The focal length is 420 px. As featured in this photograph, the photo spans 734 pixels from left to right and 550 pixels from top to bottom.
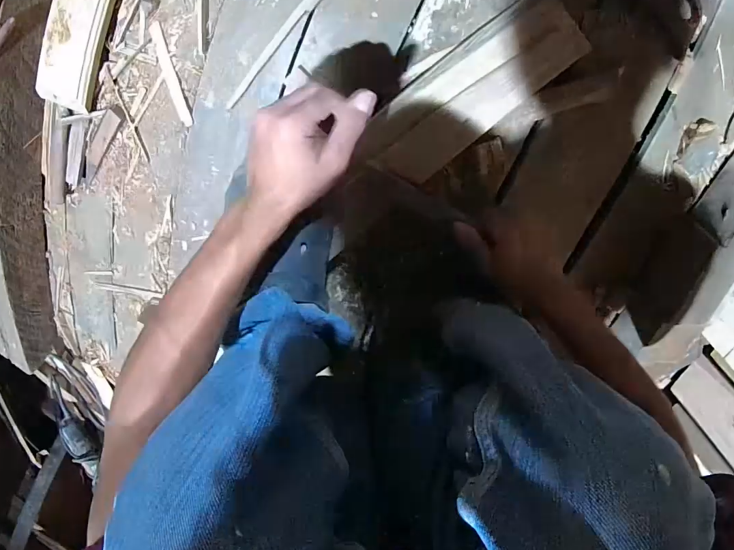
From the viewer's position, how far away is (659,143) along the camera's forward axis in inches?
16.84

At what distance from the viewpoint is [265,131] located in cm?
29.4

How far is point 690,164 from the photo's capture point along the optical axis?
0.414 meters

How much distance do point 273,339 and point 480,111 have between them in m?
0.292

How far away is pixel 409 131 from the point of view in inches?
15.88

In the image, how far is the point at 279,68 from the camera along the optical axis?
16.63 inches

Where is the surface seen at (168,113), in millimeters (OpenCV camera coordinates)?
(-258, -197, 462)

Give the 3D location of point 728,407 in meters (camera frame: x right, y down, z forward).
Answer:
(0.631, 0.259, 0.515)

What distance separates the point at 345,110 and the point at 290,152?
5.1 centimetres

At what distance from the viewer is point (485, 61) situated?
1.174ft

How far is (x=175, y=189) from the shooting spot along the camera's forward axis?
1.705ft

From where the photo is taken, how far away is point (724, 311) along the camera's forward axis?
511mm

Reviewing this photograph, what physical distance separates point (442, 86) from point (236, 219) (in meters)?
0.231

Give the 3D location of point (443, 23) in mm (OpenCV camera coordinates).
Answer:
(76, -268, 385)

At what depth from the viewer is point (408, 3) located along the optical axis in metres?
0.376
